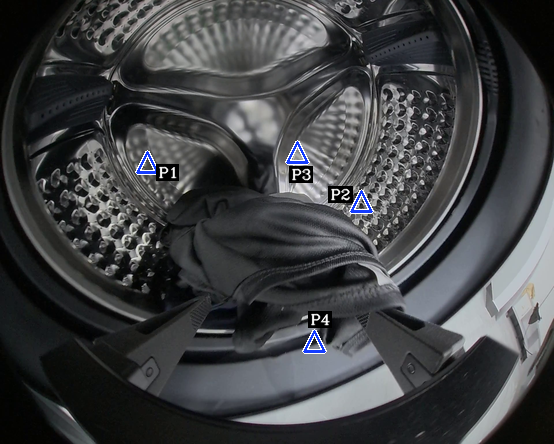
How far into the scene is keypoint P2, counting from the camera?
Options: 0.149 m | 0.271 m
0.271 m
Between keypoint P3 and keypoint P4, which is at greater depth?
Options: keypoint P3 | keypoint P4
keypoint P3
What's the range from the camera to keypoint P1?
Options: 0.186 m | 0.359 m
0.186 m
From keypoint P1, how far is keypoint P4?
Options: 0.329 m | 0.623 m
0.329 m
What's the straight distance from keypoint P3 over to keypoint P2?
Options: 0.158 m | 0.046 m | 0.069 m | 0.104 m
0.158 m
